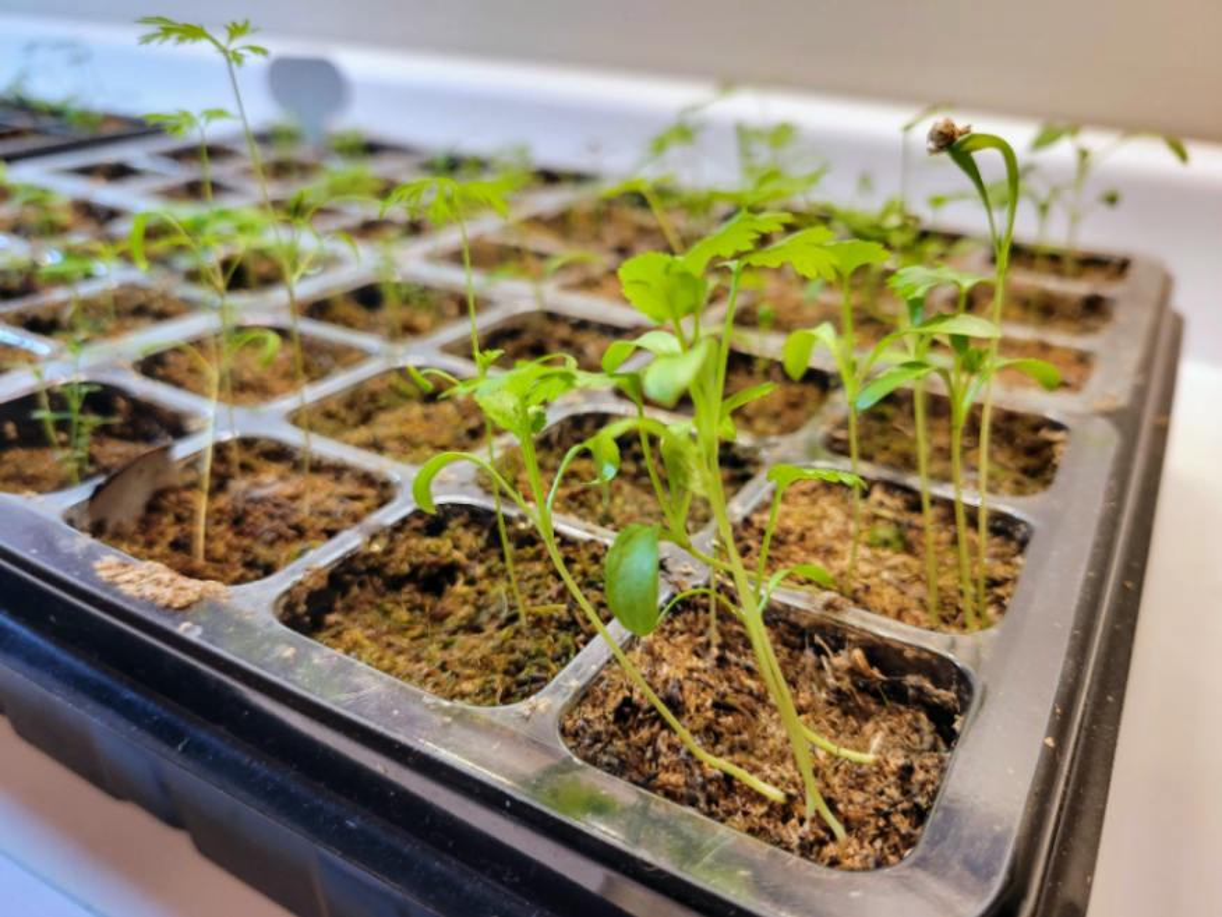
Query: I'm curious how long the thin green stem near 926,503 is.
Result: 3.5 centimeters
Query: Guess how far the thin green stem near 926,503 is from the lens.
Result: 19.6 centimeters
